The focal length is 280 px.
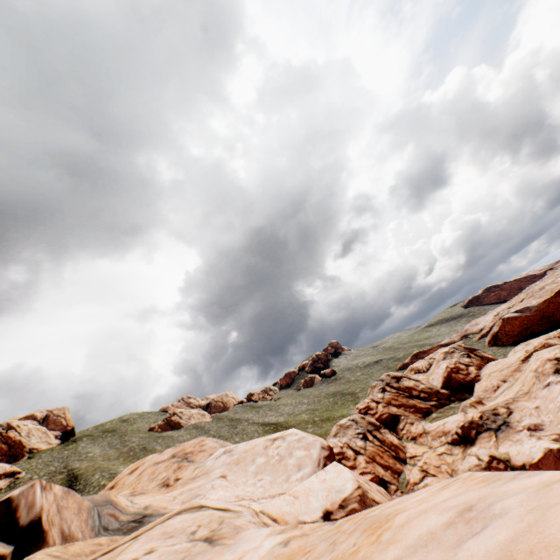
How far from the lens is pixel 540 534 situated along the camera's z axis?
5.26 ft

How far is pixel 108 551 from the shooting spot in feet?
23.5

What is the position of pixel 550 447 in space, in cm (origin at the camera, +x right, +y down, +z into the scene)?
(2459, 1521, 2542)

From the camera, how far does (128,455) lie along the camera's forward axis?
6606 centimetres

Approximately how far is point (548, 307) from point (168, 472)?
73.6 meters

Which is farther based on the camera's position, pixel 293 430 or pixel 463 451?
pixel 463 451

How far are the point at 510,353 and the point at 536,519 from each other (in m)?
64.6

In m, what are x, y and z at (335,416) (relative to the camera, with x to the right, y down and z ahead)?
(12.22, 29.93, 61.59)

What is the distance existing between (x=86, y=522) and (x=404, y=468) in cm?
3656

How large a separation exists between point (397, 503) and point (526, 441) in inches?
1440

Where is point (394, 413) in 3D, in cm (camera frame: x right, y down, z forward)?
(1900, 2220, 4659)

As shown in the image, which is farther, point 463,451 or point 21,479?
point 21,479

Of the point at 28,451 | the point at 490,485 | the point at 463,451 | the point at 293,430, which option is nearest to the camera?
the point at 490,485

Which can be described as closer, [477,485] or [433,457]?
[477,485]

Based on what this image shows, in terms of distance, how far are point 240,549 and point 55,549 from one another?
24.4 feet

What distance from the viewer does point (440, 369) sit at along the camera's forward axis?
2076 inches

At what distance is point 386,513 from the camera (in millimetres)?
3746

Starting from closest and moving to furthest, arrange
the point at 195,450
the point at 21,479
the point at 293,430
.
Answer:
the point at 293,430
the point at 195,450
the point at 21,479

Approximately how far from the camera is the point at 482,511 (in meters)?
2.20

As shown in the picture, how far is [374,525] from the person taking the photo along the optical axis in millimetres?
3576

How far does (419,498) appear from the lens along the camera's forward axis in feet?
12.4

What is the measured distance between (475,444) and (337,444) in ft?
52.7

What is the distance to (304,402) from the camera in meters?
79.8
